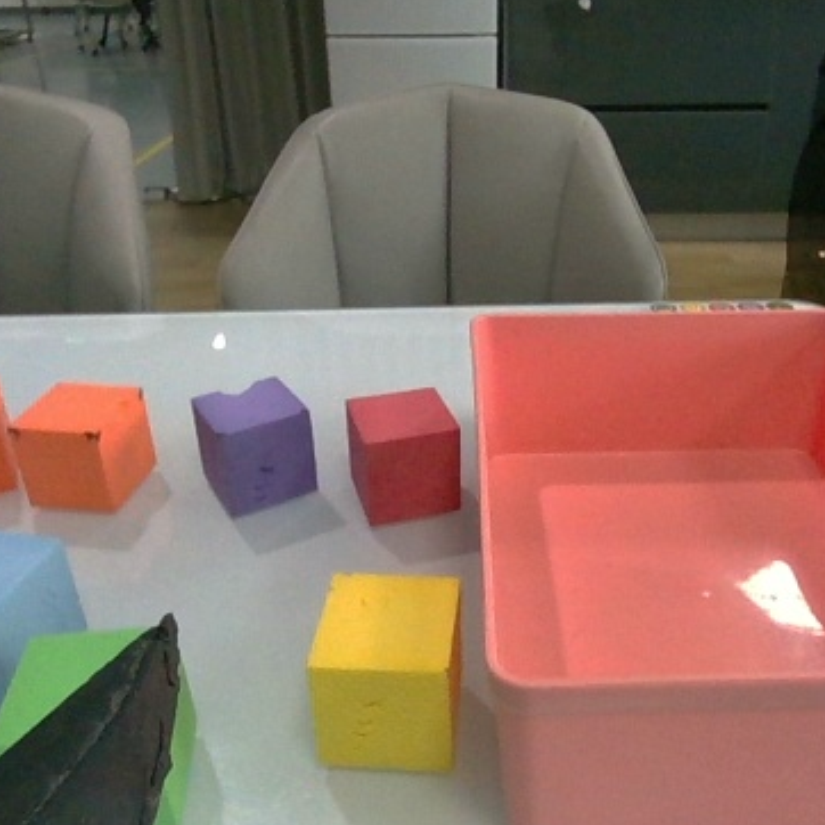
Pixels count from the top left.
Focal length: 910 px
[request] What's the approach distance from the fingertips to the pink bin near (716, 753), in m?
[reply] Something like 0.152 m.
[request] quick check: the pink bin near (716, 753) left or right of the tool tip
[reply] Right, judging by the image.
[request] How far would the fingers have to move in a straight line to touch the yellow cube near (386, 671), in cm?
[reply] About 28.5 cm.
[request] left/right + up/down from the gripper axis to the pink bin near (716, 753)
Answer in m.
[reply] Go 0.090 m right and 0.196 m down.
